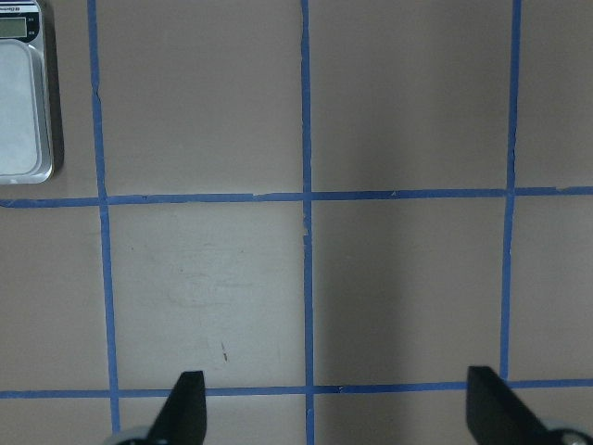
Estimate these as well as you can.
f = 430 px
Q: What's the z-distance of pixel 6,330 from the camera?
A: 212 mm
B: 333 mm
C: 522 mm
A: C
Q: How far does the camera sit from pixel 502,278?
A: 118 mm
B: 194 mm
C: 522 mm
D: 318 mm
A: C
Q: what is distance of pixel 15,115 to the camera
A: 460 mm
B: 991 mm
A: A
